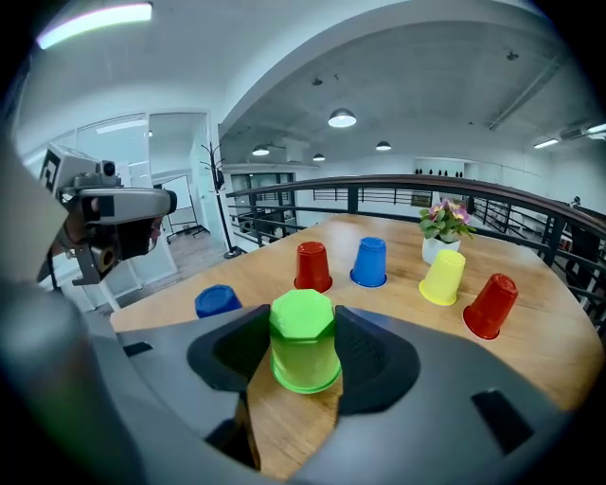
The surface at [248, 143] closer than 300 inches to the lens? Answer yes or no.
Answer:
yes
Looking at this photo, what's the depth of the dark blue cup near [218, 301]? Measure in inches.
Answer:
5.1 inches
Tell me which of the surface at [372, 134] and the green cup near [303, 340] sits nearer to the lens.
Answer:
the green cup near [303, 340]
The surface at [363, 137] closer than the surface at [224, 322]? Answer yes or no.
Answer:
no
